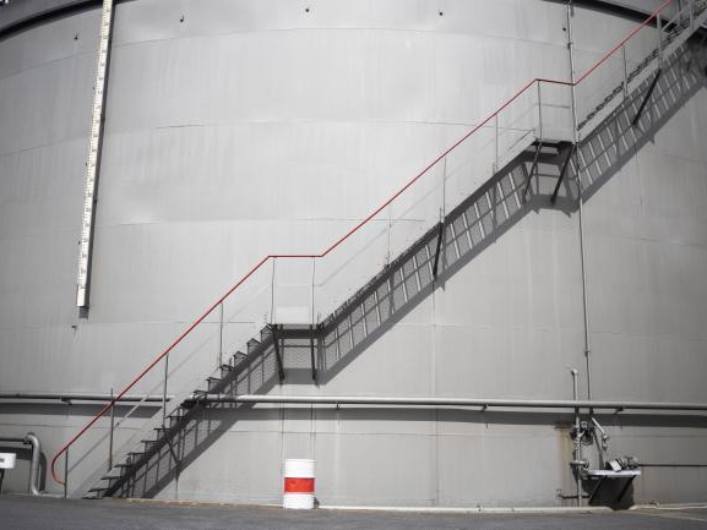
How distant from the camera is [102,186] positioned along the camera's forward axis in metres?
14.2

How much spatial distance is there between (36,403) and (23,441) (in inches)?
29.5

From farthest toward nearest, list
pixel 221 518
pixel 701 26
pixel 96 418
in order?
pixel 701 26 → pixel 96 418 → pixel 221 518

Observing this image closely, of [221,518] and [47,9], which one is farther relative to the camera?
[47,9]

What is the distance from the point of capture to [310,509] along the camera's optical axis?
11710 mm

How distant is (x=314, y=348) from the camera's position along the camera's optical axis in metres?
12.9

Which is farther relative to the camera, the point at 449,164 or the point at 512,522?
the point at 449,164

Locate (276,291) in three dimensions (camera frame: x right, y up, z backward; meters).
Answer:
(-1.36, -0.47, -12.93)

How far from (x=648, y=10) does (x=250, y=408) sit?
1144cm

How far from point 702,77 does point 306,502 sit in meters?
12.1

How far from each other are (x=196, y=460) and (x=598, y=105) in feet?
32.9

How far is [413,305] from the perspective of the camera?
514 inches

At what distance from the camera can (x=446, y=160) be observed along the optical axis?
1348 cm

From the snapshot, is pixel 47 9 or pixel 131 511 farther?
pixel 47 9

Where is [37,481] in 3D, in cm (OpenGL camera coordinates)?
(-568, -390, -1324)

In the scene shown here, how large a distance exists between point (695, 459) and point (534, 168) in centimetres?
626

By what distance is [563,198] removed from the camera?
13949mm

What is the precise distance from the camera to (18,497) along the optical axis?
1249cm

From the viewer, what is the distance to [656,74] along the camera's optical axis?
14.5m

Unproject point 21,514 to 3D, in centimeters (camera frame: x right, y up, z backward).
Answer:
(-443, -334, -983)

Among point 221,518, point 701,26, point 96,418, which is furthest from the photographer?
point 701,26

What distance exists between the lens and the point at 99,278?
547 inches

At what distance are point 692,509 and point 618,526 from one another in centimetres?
354
